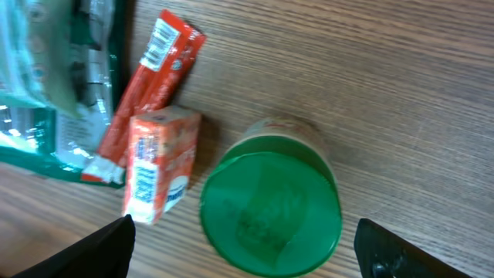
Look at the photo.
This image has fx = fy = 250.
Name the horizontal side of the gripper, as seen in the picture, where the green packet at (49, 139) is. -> left
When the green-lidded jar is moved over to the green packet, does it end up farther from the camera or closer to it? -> farther
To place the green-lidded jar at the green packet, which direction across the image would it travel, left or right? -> left
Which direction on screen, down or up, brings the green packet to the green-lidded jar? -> down
